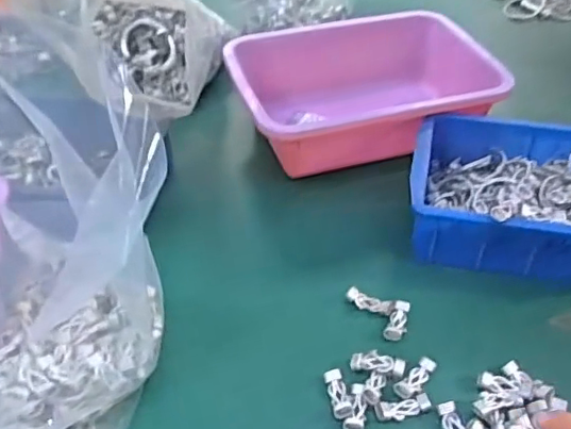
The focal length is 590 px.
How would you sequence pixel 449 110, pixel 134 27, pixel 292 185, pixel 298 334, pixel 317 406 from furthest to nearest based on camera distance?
pixel 134 27 > pixel 292 185 > pixel 449 110 > pixel 298 334 > pixel 317 406

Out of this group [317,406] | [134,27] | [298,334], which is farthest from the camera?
[134,27]

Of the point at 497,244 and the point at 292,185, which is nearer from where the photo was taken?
the point at 497,244

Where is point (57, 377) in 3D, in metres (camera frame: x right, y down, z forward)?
(-0.172, 0.125, 0.446)

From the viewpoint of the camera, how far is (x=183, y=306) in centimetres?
55.0

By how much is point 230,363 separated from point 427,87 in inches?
19.91

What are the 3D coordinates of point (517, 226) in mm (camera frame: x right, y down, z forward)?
(206, 12, 516)

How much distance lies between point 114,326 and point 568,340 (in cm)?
40.7

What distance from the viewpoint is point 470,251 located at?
0.55 meters

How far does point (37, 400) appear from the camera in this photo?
432 mm

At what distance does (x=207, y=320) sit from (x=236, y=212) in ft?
0.56

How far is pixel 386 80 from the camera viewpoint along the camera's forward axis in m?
0.86

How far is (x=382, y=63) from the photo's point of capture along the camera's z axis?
0.85m

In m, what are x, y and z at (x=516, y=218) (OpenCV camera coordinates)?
(0.207, 0.005, 0.523)

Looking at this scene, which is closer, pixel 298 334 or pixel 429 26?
pixel 298 334

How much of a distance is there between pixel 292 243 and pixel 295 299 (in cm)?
8.9

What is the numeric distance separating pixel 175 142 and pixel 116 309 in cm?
31.4

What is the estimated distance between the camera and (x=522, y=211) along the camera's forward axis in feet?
1.73

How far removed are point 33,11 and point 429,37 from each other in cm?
47.0

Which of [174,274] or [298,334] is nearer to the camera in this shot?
[298,334]

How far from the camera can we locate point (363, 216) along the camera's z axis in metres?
0.67

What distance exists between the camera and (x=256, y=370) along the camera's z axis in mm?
493

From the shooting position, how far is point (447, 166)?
2.158 feet
